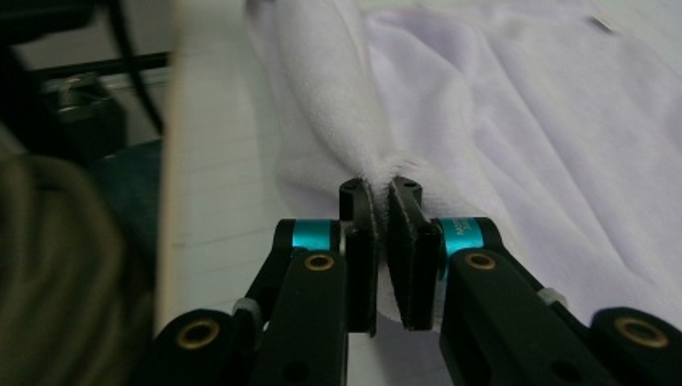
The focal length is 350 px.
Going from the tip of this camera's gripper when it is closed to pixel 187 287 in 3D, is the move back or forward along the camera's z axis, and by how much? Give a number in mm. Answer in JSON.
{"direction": "forward", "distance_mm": 81}

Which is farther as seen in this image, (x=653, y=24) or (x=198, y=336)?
(x=653, y=24)

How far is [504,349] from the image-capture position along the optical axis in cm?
5.1

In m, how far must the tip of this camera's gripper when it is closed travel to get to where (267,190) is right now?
0.131

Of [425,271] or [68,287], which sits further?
[68,287]

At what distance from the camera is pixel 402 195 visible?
98mm

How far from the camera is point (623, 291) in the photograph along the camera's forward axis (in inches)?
7.38

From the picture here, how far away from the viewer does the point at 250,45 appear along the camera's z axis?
324mm

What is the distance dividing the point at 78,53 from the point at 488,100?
4.807 ft

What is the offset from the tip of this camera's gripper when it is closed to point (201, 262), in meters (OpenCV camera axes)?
(-0.089, 0.034, 0.089)

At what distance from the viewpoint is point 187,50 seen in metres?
0.322

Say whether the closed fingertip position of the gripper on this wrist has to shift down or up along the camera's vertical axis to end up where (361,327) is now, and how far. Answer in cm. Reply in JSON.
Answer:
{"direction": "down", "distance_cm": 2.6}

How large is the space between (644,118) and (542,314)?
288mm

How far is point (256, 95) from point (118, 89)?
44.15 inches

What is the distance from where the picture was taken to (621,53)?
0.301 meters

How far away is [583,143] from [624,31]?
16.5 cm

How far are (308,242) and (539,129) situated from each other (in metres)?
0.236

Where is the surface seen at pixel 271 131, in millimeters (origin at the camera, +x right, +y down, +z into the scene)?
(-52, -46, 261)

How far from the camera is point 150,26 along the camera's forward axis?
4.250ft

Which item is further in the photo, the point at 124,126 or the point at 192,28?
the point at 124,126

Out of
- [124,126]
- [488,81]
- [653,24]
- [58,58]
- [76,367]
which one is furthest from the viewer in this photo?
[58,58]

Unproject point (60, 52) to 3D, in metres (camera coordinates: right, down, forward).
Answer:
(-0.989, -0.496, 1.225)

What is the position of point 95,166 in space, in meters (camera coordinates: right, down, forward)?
(-0.256, -0.027, 0.363)

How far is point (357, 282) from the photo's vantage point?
82 mm

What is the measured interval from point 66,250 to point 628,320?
1.035 feet

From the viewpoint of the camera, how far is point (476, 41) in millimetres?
298

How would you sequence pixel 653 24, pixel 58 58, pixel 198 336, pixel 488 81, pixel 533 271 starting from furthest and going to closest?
pixel 58 58 > pixel 653 24 > pixel 488 81 > pixel 533 271 > pixel 198 336
